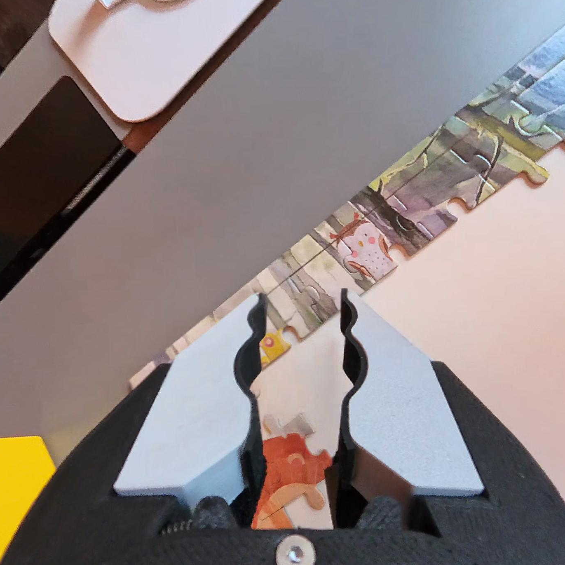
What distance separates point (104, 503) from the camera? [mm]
59

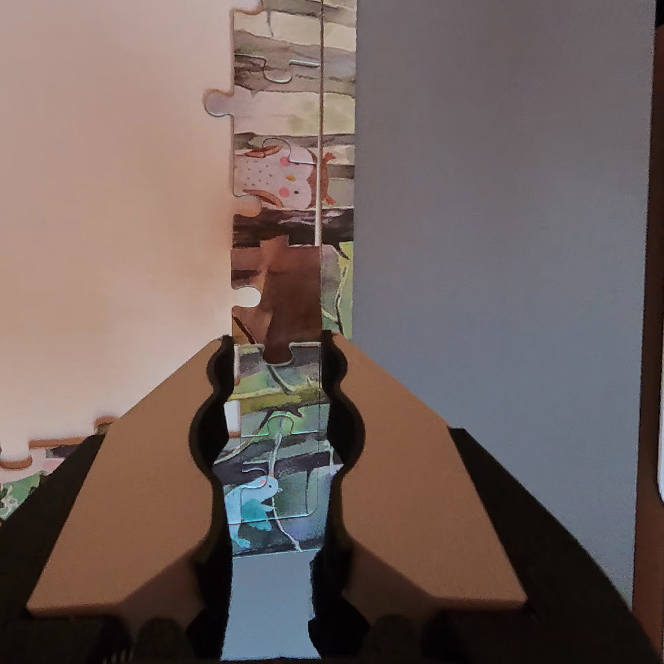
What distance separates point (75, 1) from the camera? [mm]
151

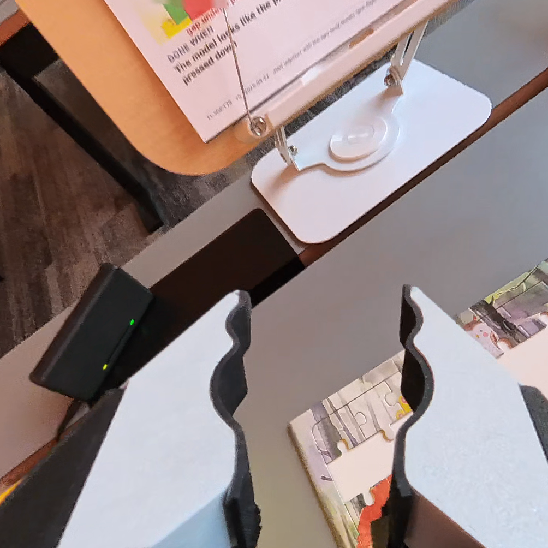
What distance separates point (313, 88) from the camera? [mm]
313

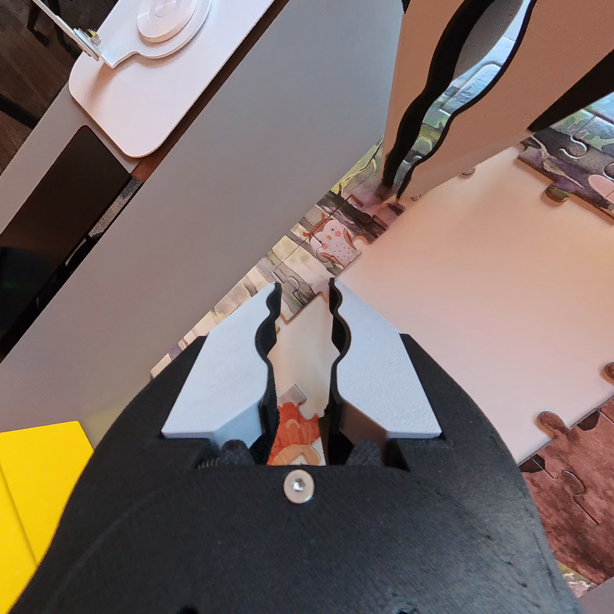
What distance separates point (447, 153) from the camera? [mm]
108

